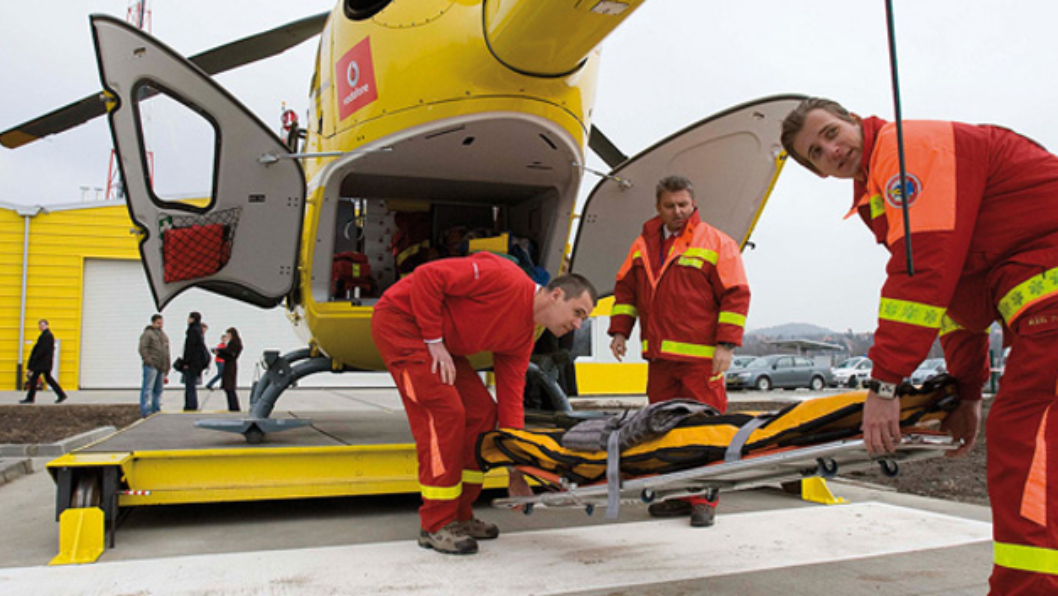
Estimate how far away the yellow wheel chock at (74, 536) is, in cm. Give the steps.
Edges: (77, 508), (77, 564)
Actual size ≈ 22.7 cm
Size in the image = 564 − 508 = 56 px
Focal length ≈ 770 px
Distance from the camera = focal length × actual size / size in the image = 770 × 22.7 / 56 = 312.1 cm
